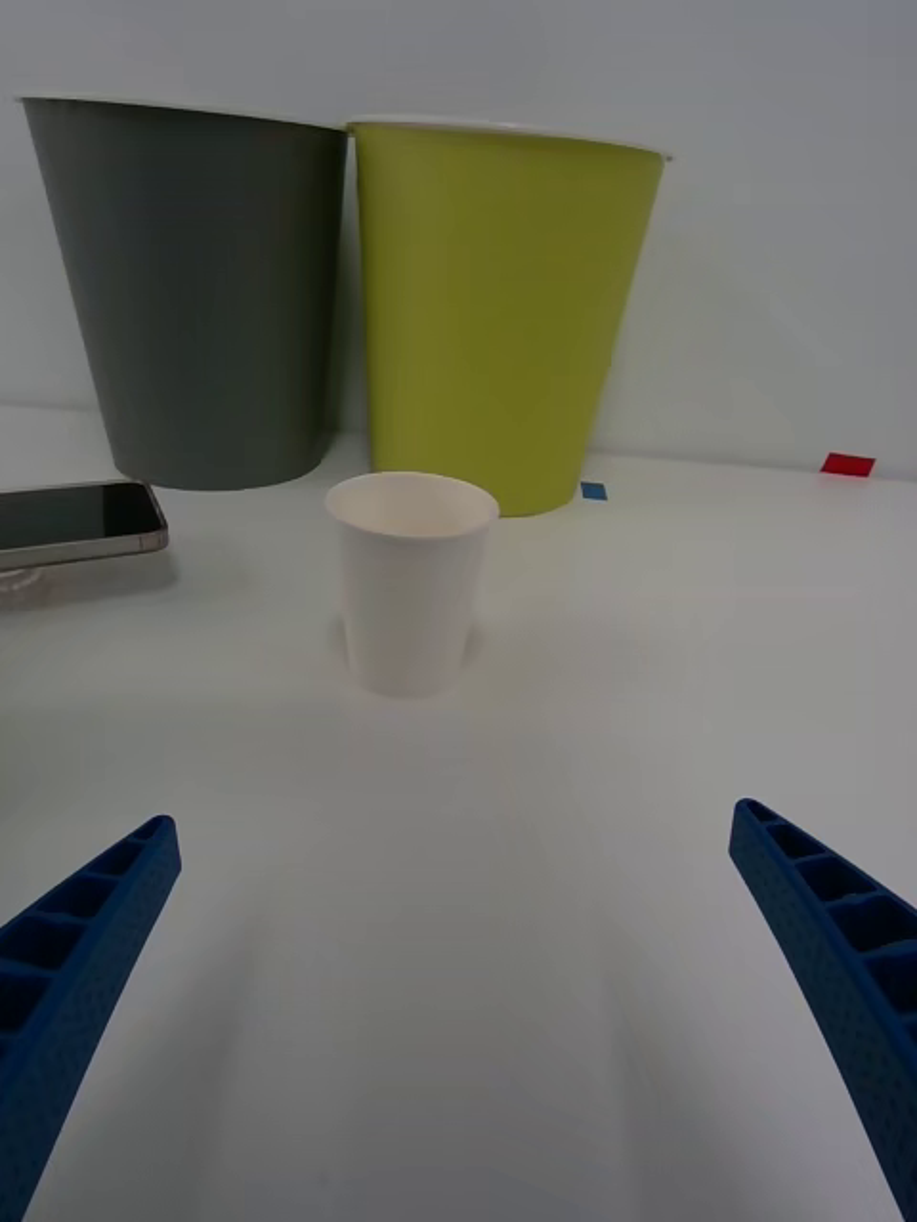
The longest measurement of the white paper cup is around 101 millimetres.
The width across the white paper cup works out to 57 millimetres.
